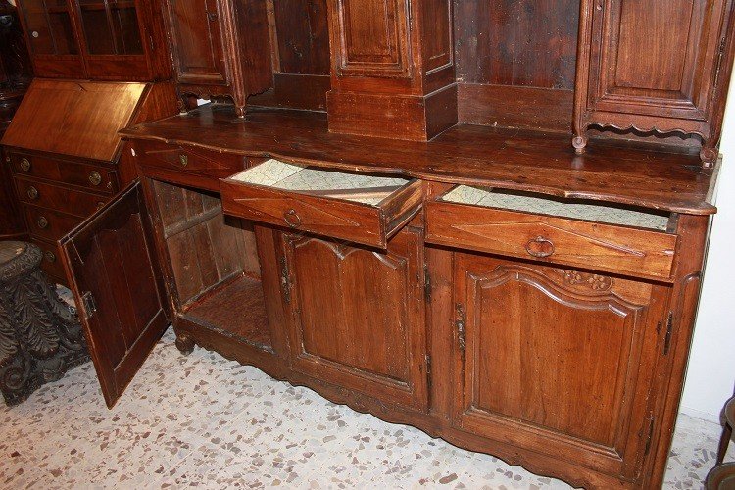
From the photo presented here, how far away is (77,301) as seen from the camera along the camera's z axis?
2.16 m

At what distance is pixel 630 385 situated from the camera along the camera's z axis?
1.71m

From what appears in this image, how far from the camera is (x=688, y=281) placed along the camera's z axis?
1.50 m

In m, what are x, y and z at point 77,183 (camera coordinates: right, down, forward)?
(-1.39, -0.29, 2.95)

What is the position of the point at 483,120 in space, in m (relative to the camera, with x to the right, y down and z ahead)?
(0.42, -0.45, 2.21)

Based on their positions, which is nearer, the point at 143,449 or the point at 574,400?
the point at 574,400

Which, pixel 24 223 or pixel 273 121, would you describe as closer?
pixel 273 121

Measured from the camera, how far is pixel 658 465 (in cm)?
173

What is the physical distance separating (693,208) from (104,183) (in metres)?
2.42

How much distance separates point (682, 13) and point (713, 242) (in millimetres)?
786

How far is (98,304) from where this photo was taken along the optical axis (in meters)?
2.27

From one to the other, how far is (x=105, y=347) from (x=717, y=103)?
2.15 meters

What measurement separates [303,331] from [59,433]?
1084 millimetres

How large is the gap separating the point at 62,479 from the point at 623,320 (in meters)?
1.98

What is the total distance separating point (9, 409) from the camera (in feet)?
8.62

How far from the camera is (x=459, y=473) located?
2133 millimetres

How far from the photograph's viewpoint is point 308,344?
2.33 metres

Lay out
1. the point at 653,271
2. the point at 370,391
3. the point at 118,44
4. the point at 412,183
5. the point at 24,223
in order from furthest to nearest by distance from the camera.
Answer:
1. the point at 24,223
2. the point at 118,44
3. the point at 370,391
4. the point at 412,183
5. the point at 653,271

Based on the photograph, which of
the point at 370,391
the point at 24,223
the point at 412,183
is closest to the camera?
the point at 412,183

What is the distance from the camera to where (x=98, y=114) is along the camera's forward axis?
9.48 ft

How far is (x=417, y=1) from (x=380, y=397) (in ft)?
4.41

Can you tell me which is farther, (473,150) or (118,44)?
(118,44)

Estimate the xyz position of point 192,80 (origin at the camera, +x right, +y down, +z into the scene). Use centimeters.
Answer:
(-75, -71, 264)
